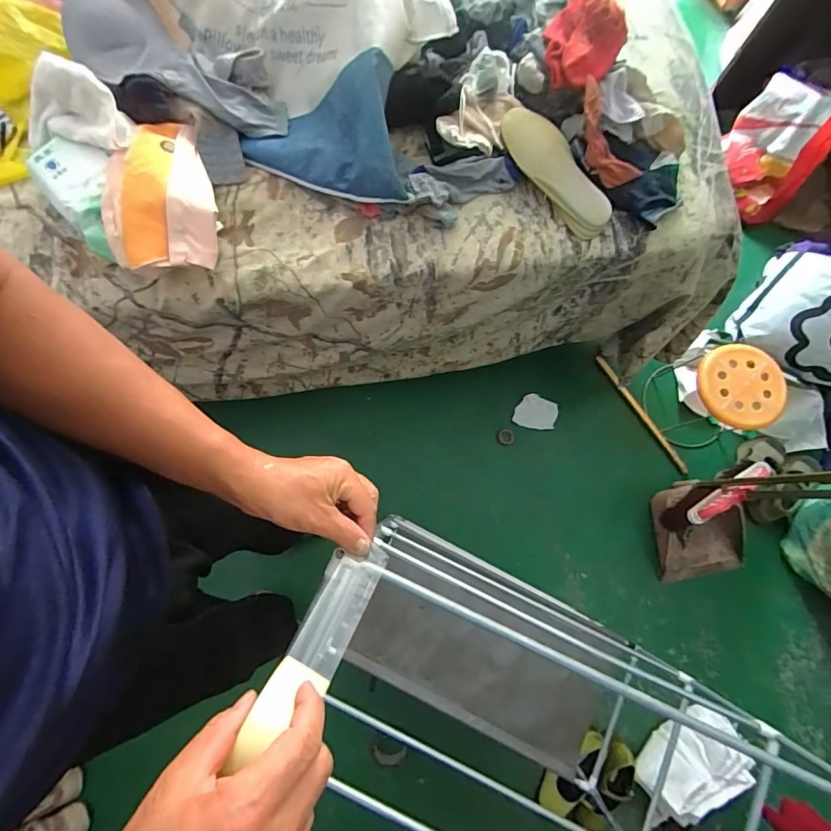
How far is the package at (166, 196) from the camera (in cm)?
64.2
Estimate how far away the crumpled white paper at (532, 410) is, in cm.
132.8
